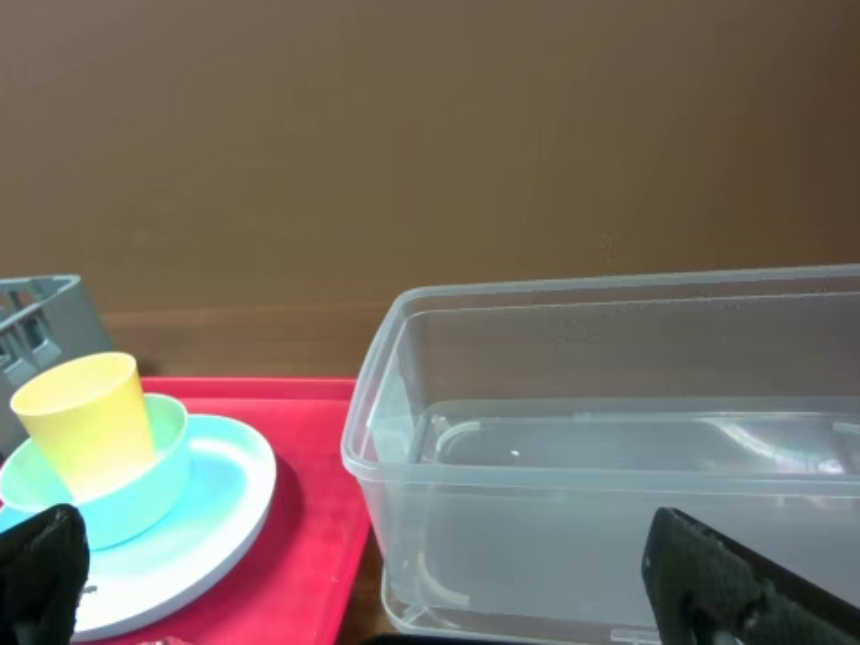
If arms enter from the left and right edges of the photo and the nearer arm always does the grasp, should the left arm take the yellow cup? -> yes
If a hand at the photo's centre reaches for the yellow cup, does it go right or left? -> left
